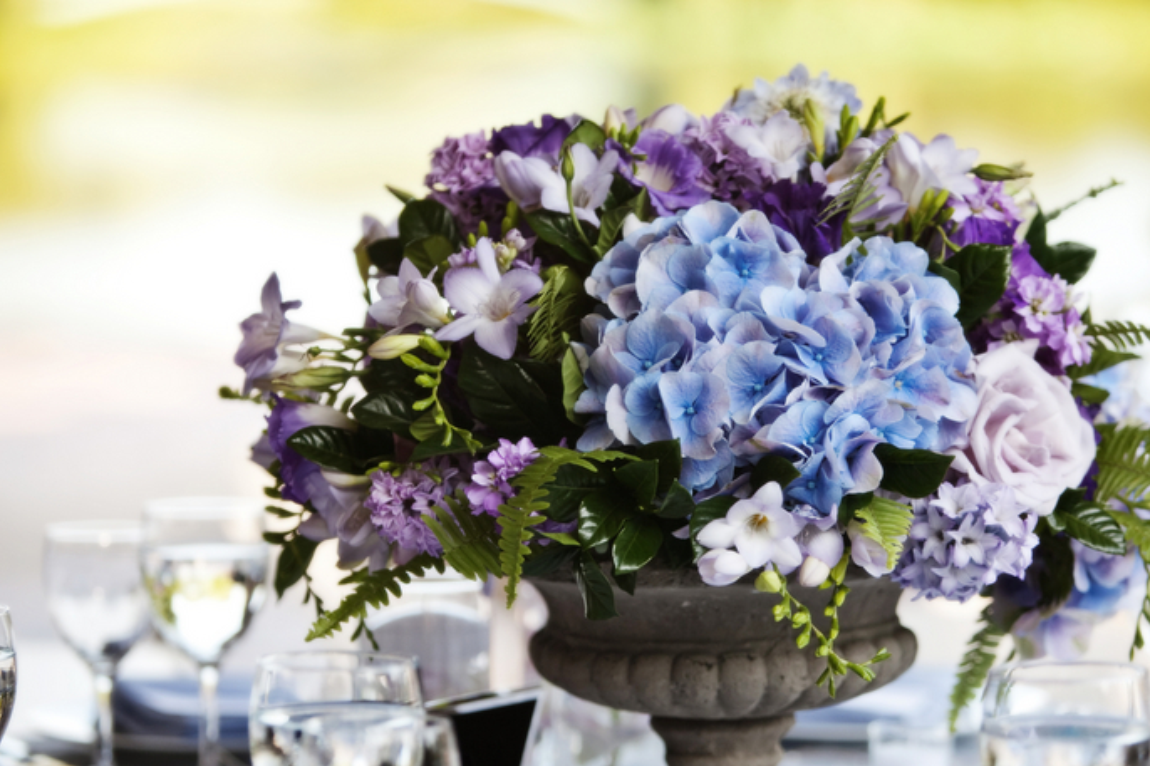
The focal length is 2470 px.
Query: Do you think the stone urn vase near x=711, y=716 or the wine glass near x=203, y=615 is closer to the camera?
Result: stone urn vase
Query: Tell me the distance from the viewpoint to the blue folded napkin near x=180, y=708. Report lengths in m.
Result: 1.691
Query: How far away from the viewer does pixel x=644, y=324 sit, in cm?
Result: 122.4
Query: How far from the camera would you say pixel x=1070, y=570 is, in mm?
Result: 1350
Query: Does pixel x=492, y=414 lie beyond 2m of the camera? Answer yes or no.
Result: no
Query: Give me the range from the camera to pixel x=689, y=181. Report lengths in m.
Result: 1.289
